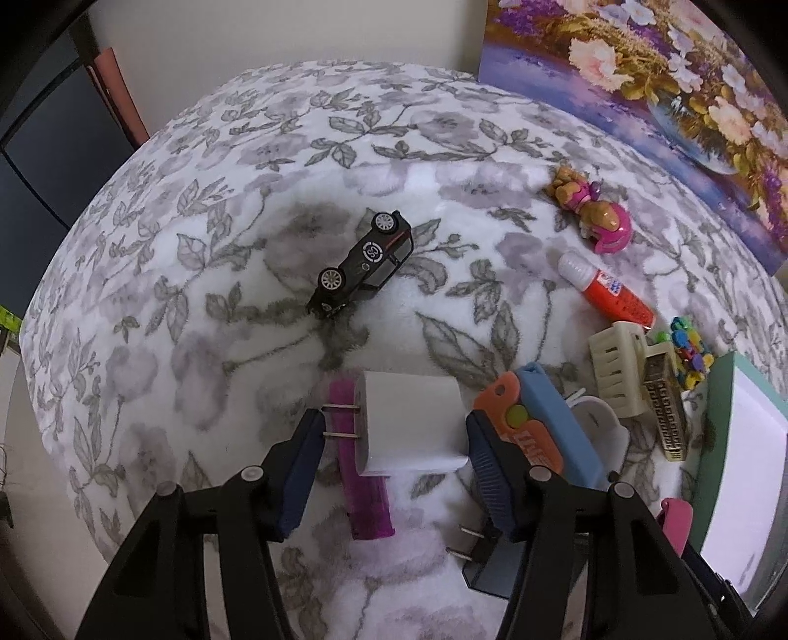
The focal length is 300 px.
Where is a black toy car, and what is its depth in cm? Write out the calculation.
Location: (381, 252)
Edges: (347, 256), (381, 287)
Span in the image = sqrt((381 - 347)**2 + (287 - 256)**2) = 46 px
Real span ~ 2.3 cm
Depth = focal length * real span / span in the image = 300 * 2.3 / 46 = 15.0 cm
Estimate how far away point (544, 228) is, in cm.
18.8
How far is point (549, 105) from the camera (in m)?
0.27
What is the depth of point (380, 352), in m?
0.16
